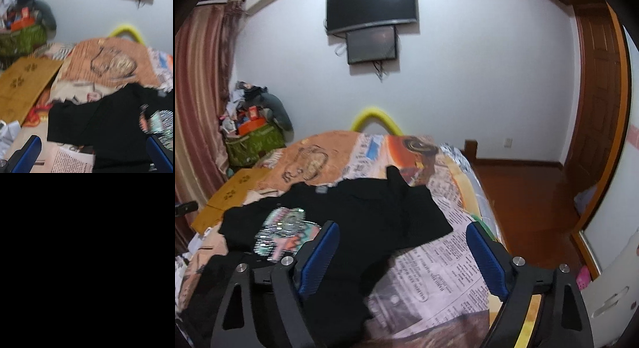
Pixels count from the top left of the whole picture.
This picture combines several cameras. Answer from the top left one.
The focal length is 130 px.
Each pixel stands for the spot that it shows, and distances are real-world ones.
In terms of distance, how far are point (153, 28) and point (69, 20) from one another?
3.202 ft

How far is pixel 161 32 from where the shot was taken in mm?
1166

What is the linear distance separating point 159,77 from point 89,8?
3.865 ft

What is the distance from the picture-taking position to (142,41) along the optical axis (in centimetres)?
131.4

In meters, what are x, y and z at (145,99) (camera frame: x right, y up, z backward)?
(0.166, -0.034, -0.331)

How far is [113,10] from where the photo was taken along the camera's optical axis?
1.192 meters

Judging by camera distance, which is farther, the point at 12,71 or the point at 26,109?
the point at 12,71

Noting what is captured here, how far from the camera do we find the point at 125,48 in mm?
652

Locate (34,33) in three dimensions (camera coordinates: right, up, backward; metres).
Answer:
(-0.599, 0.621, -1.276)

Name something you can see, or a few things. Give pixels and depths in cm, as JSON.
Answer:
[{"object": "small black T-shirt", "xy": [113, 124], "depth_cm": 27.2}, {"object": "newspaper-patterned bedcover", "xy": [64, 171], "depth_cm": 21.0}, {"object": "yellow-brown flat board", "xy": [15, 89], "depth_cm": 51.8}]

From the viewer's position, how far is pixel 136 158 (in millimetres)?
184

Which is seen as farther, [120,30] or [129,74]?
[120,30]

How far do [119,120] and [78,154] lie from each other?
4.84 inches

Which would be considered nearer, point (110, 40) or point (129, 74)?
point (129, 74)

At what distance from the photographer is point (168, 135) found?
8.92 inches

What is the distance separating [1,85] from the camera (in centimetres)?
54.5

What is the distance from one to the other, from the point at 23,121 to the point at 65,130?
0.221 meters

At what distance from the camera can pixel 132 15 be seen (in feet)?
3.821
